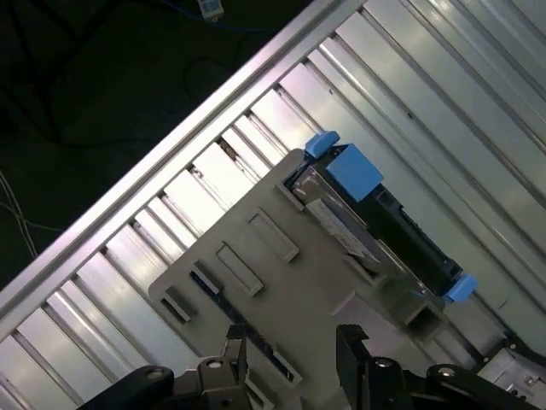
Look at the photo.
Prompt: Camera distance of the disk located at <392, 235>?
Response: 7.3 inches

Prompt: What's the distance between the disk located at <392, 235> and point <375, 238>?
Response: 0.4 inches

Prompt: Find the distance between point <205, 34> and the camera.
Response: 46.0 inches

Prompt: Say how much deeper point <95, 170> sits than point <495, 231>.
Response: 32.3 inches

